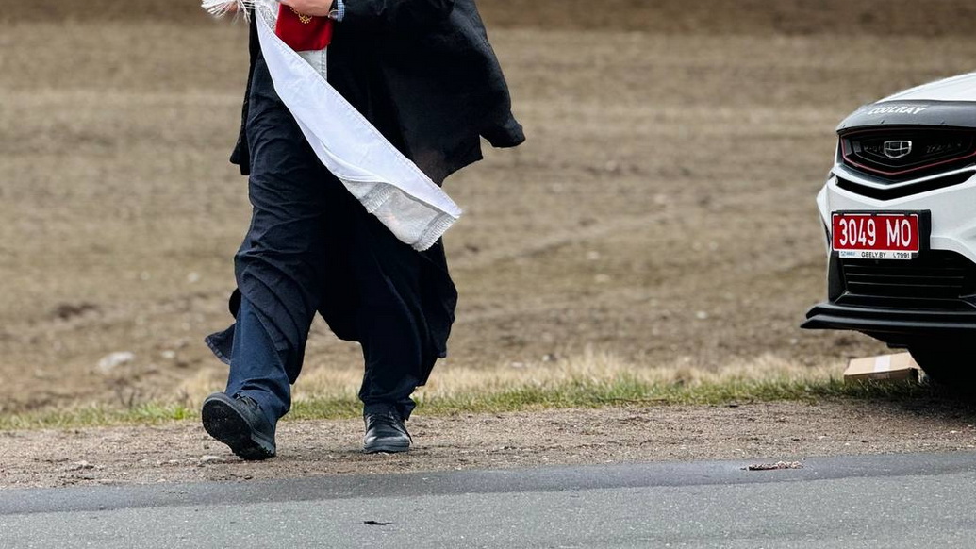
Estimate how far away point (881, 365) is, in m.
14.508
